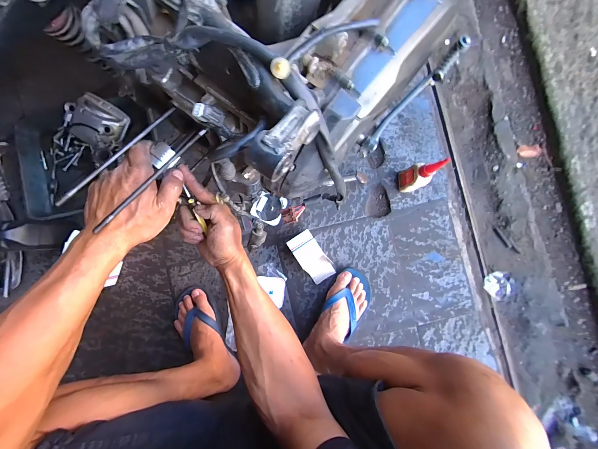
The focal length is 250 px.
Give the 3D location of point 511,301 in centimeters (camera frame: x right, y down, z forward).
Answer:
(55.8, 20.2, 66.3)

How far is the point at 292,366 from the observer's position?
348 mm

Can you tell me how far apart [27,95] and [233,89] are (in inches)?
32.39

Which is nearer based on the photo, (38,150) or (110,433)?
(110,433)

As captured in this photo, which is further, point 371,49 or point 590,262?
point 590,262

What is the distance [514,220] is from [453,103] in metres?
0.36

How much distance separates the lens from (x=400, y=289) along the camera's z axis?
25.21 inches

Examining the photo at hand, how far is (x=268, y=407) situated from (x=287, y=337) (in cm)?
9.1

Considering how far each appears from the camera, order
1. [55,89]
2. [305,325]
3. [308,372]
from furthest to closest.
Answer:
[55,89] > [305,325] > [308,372]

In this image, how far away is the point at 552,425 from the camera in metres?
0.65

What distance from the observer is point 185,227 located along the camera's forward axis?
369 mm

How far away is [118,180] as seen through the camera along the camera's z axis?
299mm

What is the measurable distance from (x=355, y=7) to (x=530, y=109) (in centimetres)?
70.9

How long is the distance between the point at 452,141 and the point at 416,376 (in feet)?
2.08

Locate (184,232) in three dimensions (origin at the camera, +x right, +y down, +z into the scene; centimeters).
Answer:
(-17.2, 1.3, 37.8)

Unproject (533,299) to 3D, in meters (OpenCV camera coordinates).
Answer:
(0.606, 0.193, 0.653)

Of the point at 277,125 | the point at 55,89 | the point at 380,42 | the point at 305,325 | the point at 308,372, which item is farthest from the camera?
the point at 55,89

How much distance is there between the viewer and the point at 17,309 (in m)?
0.24

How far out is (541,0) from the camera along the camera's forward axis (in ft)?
2.25

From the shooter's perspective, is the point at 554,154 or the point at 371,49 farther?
the point at 554,154

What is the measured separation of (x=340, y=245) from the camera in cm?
65.0

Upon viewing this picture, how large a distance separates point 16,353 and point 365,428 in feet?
1.16

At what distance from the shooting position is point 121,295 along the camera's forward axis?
2.153ft
